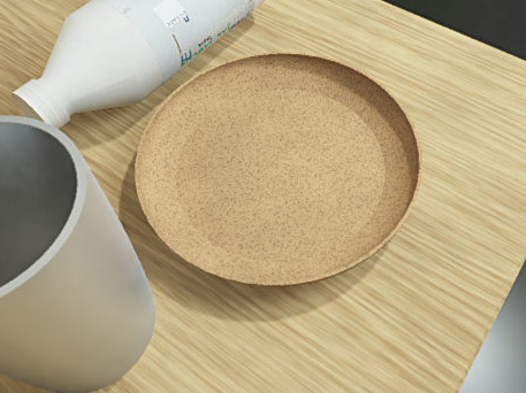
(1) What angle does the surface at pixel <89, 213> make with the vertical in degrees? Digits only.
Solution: 0
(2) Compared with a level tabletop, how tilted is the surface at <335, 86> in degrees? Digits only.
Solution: 27
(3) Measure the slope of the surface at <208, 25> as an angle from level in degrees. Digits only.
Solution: 85
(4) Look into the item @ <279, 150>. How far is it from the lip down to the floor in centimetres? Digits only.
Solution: 1.5
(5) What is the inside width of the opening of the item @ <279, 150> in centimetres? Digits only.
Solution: 15.6
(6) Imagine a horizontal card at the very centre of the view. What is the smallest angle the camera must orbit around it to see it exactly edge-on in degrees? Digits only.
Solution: 58
